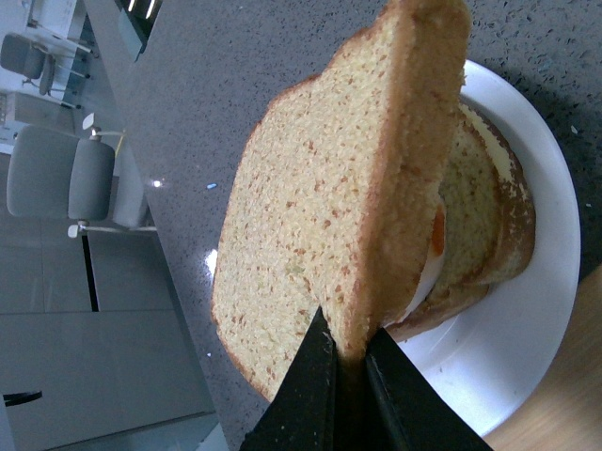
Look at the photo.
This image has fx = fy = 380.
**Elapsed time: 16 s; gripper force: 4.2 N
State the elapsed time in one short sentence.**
The elapsed time is 16 s.

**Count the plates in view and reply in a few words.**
One plate

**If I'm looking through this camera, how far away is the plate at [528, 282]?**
5.4 in.

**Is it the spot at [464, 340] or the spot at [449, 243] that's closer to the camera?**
The spot at [449, 243].

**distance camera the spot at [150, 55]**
23.0 in.

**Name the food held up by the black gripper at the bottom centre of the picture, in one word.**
Bread

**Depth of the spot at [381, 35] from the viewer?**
3.5 in.

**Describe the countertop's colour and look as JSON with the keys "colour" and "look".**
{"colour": "dark grey", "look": "speckled"}

